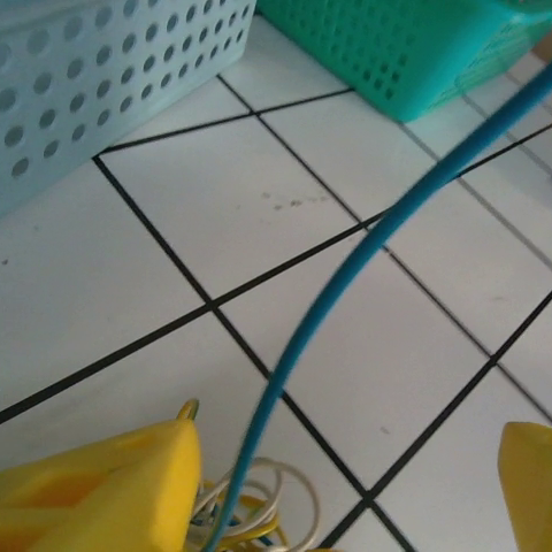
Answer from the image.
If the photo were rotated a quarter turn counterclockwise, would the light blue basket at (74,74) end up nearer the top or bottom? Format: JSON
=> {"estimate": "bottom"}
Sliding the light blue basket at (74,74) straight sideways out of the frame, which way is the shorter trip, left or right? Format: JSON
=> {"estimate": "left"}
